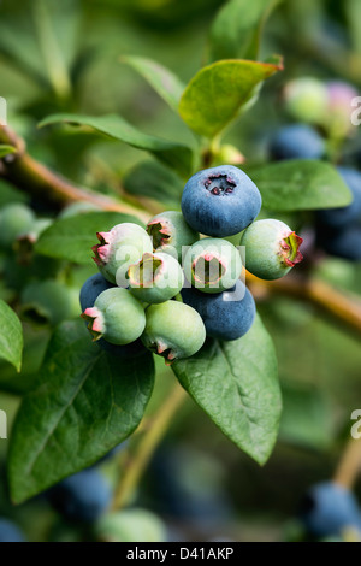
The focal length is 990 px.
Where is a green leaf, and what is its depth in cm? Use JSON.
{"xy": [76, 411], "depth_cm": 17.5}
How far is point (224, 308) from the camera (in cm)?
16.1
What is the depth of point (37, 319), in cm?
19.5
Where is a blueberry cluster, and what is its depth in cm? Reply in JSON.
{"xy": [184, 269], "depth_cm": 15.9}
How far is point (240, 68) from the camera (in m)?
0.18
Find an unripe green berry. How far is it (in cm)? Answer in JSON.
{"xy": [173, 330], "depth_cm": 15.4}
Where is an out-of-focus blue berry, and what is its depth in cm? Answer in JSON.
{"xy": [82, 496], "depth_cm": 22.8}
